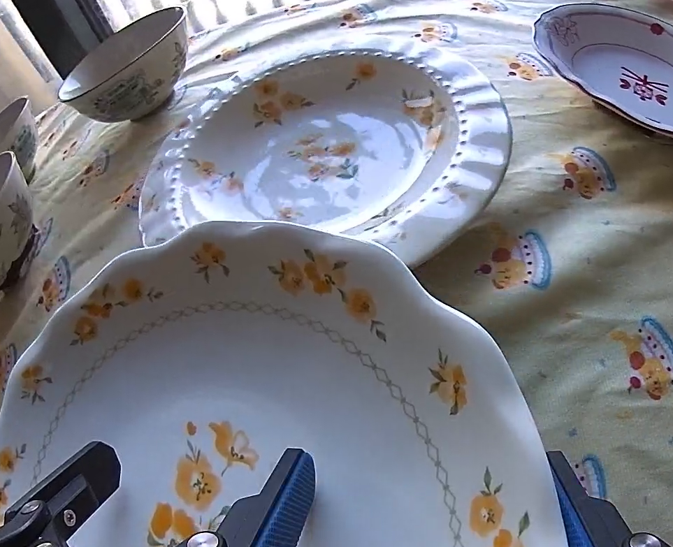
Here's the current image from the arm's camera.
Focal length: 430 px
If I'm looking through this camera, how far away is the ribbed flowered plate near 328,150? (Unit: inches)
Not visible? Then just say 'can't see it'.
Roughly 9.9in
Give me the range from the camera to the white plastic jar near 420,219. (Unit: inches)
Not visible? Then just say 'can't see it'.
can't see it
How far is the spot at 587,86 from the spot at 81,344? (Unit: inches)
Roughly 11.3in
